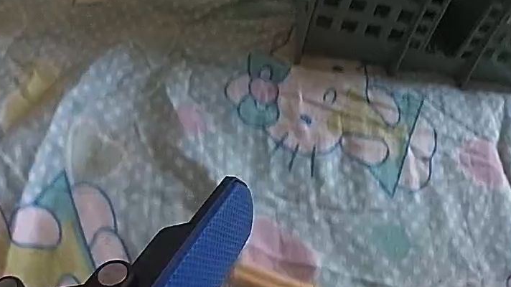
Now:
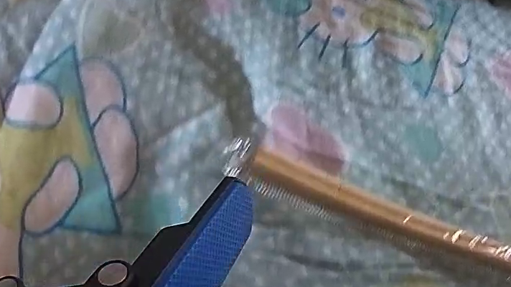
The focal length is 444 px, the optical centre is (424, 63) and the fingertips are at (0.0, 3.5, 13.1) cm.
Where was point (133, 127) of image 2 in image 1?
[124, 246]
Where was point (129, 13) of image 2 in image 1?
[111, 137]
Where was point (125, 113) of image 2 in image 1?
[117, 233]
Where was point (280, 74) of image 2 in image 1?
[253, 188]
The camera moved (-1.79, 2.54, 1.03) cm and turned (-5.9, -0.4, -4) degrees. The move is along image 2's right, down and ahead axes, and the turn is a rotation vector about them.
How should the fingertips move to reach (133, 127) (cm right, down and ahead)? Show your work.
Same point in image 1: (124, 246)
Lens distortion: too large to triangulate
Depth by eye ≈ 12.2 cm
Right of the camera ≈ -9.5 cm
Down from the camera ≈ 2.1 cm
From the fingertips = (right, down, depth) - fingertips = (-9.5, 2.1, 12.2) - (0.0, 3.5, 13.1) = (-9.5, -1.4, -0.9) cm
Between the fingers? no
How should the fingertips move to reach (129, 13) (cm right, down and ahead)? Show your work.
Same point in image 1: (111, 137)
Lens distortion: too large to triangulate
Depth by eye ≈ 14.3 cm
Right of the camera ≈ -11.4 cm
Down from the camera ≈ -1.9 cm
From the fingertips = (right, down, depth) - fingertips = (-11.4, -1.9, 14.3) - (0.0, 3.5, 13.1) = (-11.4, -5.4, 1.2) cm
Between the fingers? no
